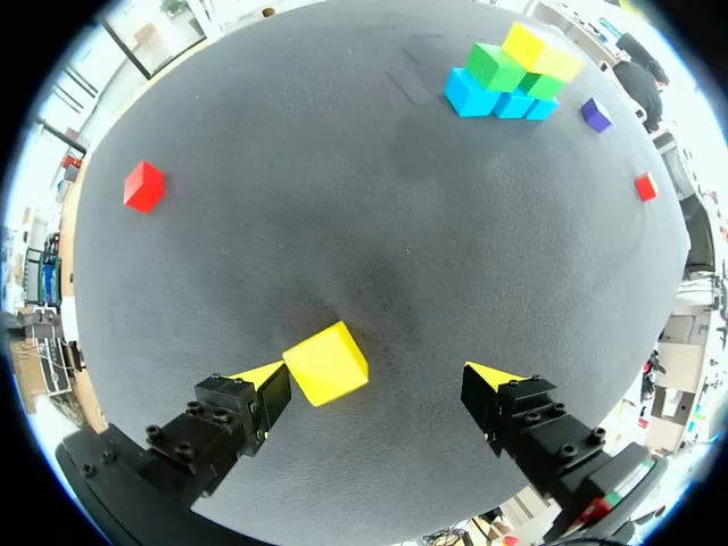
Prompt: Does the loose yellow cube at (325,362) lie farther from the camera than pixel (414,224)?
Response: No.

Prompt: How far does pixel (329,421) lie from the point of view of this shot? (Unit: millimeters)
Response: The camera is 124 millimeters from pixel (329,421).

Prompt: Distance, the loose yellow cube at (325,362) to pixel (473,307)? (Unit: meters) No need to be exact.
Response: Close to 0.09 meters.

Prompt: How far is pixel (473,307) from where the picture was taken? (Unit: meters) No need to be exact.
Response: That's 0.13 meters.

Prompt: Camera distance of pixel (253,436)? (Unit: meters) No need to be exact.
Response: I'd say 0.06 meters.

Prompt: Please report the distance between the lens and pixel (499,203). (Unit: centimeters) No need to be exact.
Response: I'd estimate 14 centimeters.

